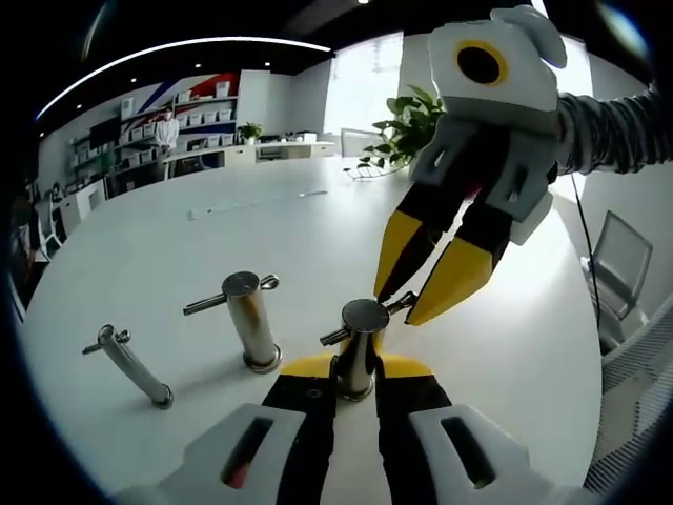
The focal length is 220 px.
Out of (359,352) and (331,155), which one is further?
(331,155)

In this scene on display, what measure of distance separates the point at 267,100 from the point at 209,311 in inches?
219.79

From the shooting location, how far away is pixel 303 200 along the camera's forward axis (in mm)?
415

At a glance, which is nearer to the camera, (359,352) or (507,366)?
(359,352)

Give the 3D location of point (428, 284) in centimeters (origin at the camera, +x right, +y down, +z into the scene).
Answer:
(3.6, 1.3, 9.8)

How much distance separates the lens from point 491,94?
0.075 m

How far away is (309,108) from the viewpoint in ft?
12.948

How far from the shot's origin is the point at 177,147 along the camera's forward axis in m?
3.195

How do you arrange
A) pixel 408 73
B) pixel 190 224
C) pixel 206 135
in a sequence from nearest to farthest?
pixel 190 224
pixel 408 73
pixel 206 135

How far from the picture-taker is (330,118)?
3607 mm

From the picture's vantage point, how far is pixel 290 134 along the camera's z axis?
10.862 feet

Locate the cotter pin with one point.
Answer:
(334,335)

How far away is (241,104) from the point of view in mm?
3654

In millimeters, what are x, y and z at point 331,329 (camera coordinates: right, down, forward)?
(-13, 54, 159)

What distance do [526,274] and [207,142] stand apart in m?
5.181

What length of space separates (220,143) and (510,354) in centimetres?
522.1

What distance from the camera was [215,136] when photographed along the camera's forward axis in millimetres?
3548

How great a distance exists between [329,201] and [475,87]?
1.180 ft
